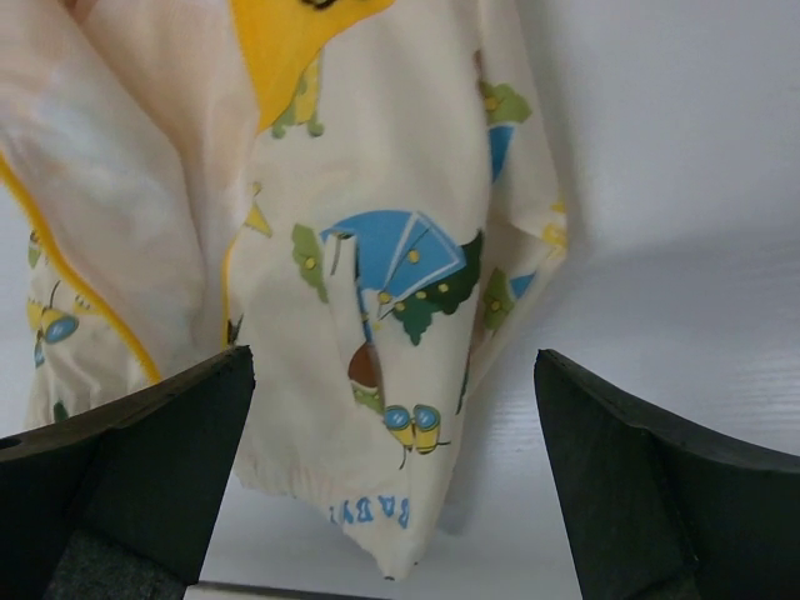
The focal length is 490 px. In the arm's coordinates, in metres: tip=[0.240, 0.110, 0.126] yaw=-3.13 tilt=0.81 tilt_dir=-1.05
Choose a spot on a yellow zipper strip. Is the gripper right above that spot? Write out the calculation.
Yellow zipper strip: pixel (98, 301)
Where the gripper would land: (469, 317)
Error right in the picture ≈ -0.194 m
Error up in the picture ≈ -0.005 m (as if seen from straight overhead; perspective puts the point's pixel above the landing spot)
Picture right, in the arm's axes = (cos(yaw), sin(yaw)) = (cos(-3.13), sin(-3.13)) = (-1.000, -0.012)
Picture up, in the arm's axes = (-sin(yaw), cos(yaw)) = (0.012, -1.000)
Move = error right × picture right + error up × picture up = -0.194 × (-1.000, -0.012) + (-0.005) × (0.012, -1.000) = (0.194, 0.007) m
New position = tip + move = (0.240, 0.110) + (0.194, 0.007) = (0.434, 0.117) m
Distance to move = √(0.194² + 0.007²) = 0.194 m
Lined up (within 0.02 m)? 0.194 ≥ 0.02, so no
